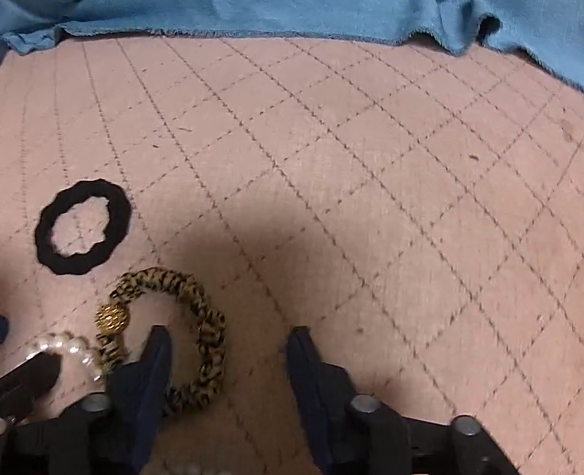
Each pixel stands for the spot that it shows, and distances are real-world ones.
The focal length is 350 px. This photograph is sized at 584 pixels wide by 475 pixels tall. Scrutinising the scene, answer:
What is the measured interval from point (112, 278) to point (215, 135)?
0.091 m

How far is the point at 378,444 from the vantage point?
0.213 ft

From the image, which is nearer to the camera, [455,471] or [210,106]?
[455,471]

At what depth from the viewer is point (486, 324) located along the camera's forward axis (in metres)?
0.122

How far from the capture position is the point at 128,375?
3.38 inches

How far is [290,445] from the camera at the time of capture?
0.355 feet

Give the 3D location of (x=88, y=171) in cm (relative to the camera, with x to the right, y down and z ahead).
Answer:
(-11.6, -3.9, 17.6)

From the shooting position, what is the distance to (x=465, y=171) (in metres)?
0.157

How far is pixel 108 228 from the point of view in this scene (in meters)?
0.151

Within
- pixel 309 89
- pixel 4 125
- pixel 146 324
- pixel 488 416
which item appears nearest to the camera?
pixel 488 416

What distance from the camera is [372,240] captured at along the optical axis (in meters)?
0.143

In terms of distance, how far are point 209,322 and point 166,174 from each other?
0.082 metres

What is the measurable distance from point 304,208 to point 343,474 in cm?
10.9

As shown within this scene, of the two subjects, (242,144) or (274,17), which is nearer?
(242,144)

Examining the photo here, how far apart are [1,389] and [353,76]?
0.237m

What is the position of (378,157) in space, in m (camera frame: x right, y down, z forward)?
(0.042, -0.038, 0.164)

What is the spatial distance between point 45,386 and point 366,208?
160 mm

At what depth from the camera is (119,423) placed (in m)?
0.068

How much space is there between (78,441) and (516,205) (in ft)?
0.617

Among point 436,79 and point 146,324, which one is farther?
point 436,79

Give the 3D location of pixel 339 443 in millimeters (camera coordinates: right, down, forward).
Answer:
(13, 46, 70)

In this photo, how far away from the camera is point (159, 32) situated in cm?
24.7

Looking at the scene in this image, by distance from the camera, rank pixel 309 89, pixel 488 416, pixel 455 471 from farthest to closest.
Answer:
pixel 309 89
pixel 488 416
pixel 455 471
